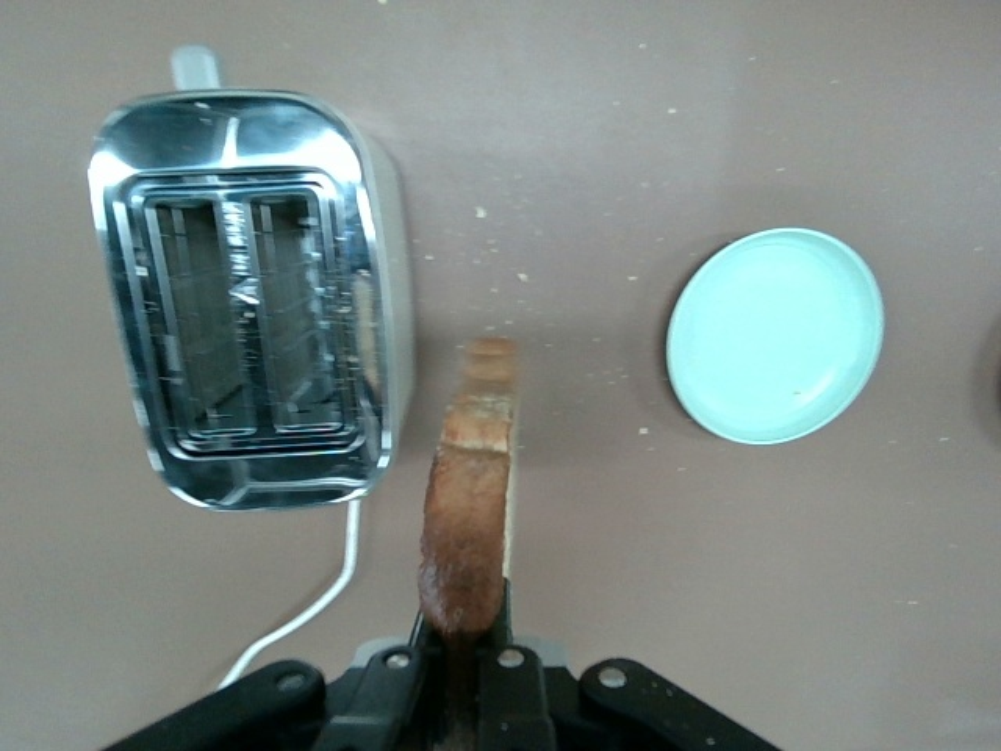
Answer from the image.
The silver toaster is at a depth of 0.343 meters.
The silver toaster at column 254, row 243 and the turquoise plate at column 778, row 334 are 0.453 meters apart.
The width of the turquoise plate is 0.199 meters.
